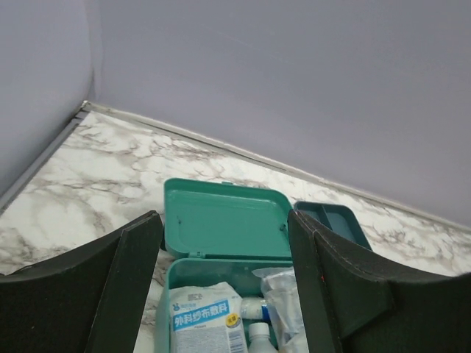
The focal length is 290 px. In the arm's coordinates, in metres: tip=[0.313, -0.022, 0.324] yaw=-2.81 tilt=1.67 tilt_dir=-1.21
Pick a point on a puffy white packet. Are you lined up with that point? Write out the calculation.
Puffy white packet: pixel (204, 312)
Spot straight below the gripper: (162, 336)
Error right in the image ~ 0.050 m
Error up in the image ~ 0.044 m
Image right, in the arm's axes = (cos(yaw), sin(yaw)) = (cos(-2.81), sin(-2.81)) = (-0.946, -0.326)
Image up, in the arm's axes = (-sin(yaw), cos(yaw)) = (0.326, -0.946)
Move = error right * image right + error up * image up = 0.050 * (-0.946, -0.326) + 0.044 * (0.326, -0.946) = (-0.033, -0.058) m
Target = tip + move = (0.313, -0.022) + (-0.033, -0.058) = (0.280, -0.080) m
Length of the move = sqrt((-0.033)**2 + (-0.058)**2) = 0.067 m
Lined up (within 0.02 m)? 0.067 >= 0.02, so no
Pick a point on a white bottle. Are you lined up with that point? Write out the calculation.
White bottle: pixel (259, 332)
Spot straight below the gripper: (162, 336)
Error right in the image ~ 0.136 m
Error up in the image ~ 0.041 m
Image right, in the arm's axes = (cos(yaw), sin(yaw)) = (cos(-2.81), sin(-2.81)) = (-0.946, -0.326)
Image up, in the arm's axes = (-sin(yaw), cos(yaw)) = (0.326, -0.946)
Move = error right * image right + error up * image up = 0.136 * (-0.946, -0.326) + 0.041 * (0.326, -0.946) = (-0.115, -0.083) m
Target = tip + move = (0.313, -0.022) + (-0.115, -0.083) = (0.198, -0.105) m
Length of the move = sqrt((-0.115)**2 + (-0.083)**2) = 0.142 m
Lined up (within 0.02 m)? 0.142 >= 0.02, so no
